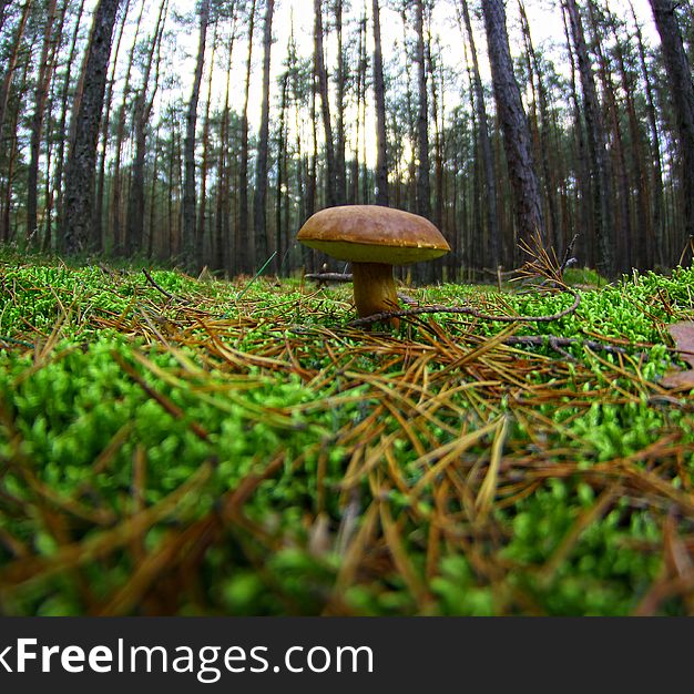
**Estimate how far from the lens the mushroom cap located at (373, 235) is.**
27.2 centimetres from the camera.

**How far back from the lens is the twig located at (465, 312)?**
The depth is 29.6 centimetres.

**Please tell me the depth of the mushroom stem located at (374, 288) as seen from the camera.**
Estimated at 32.0 centimetres.

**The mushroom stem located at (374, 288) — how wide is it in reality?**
It measures about 2.6 centimetres.

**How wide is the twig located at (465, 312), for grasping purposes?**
The twig located at (465, 312): about 0.4 centimetres.

